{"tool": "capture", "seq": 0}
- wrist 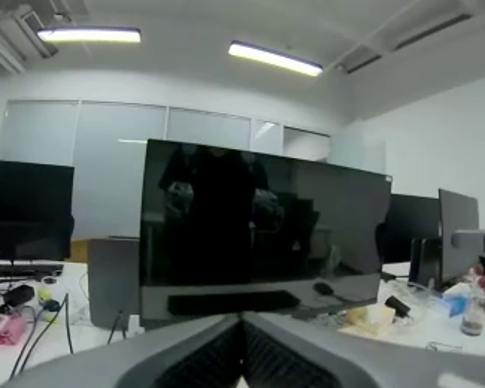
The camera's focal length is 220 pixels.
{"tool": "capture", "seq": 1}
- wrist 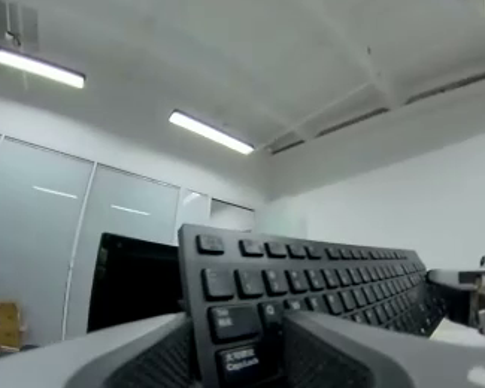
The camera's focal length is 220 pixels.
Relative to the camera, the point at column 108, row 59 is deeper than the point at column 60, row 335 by 0.77 metres.
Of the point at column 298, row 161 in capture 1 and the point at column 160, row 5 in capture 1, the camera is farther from the point at column 298, row 161 in capture 1.
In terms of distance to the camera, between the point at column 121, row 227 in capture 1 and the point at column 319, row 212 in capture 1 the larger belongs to the point at column 319, row 212 in capture 1.
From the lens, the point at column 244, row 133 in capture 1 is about 3.96 metres away.
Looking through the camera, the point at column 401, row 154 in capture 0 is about 2.58 metres away.
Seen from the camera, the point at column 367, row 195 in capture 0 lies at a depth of 0.53 metres.
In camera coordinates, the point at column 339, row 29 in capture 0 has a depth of 2.42 metres.
